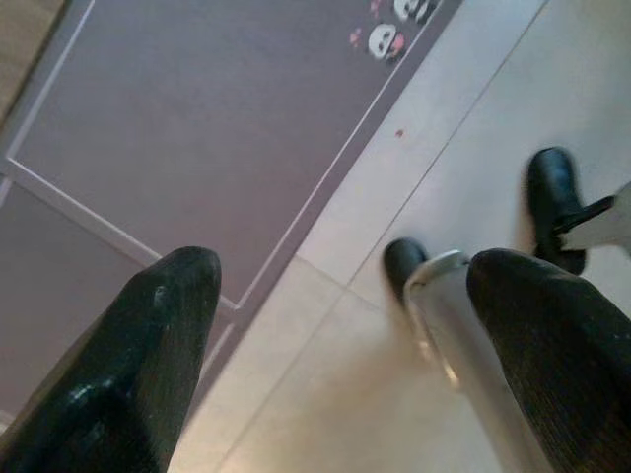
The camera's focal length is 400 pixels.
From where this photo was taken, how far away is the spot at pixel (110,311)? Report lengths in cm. 6.5 centimetres.
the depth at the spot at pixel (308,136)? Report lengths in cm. 58.4 centimetres.
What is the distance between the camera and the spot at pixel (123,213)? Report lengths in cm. 60.1 centimetres.
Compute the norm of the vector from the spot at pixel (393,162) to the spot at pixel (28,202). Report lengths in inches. 21.9 inches.
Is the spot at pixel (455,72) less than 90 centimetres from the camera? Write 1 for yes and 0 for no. 1
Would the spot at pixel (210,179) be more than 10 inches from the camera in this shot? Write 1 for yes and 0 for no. 1
